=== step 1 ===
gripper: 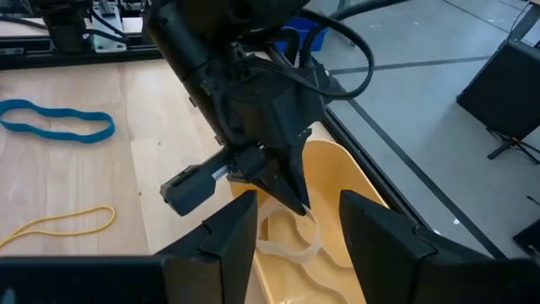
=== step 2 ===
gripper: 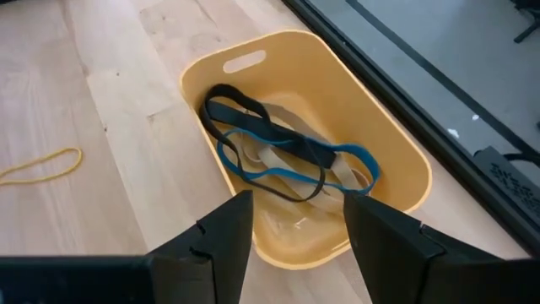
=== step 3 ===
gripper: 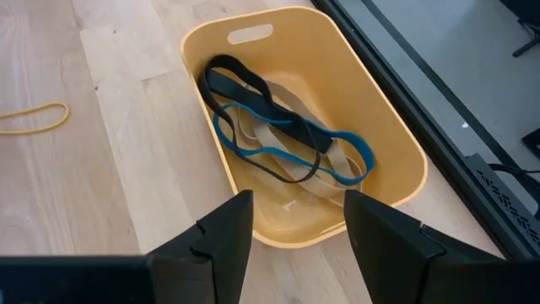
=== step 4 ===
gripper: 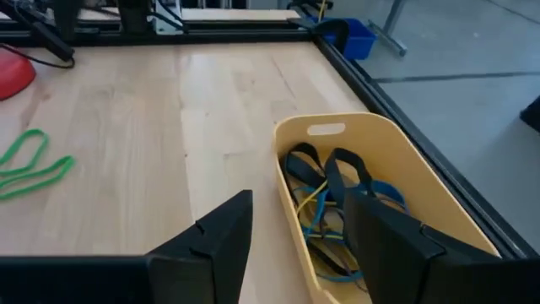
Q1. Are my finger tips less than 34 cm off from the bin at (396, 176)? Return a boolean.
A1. true

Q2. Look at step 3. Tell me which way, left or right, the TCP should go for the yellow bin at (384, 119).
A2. right

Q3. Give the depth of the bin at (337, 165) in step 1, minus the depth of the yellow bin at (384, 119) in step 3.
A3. 10.2 cm

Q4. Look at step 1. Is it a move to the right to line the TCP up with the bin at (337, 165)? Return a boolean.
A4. true

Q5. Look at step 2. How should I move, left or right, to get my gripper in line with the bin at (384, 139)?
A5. right

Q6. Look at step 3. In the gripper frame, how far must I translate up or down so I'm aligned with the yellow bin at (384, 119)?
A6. 0.3 cm up

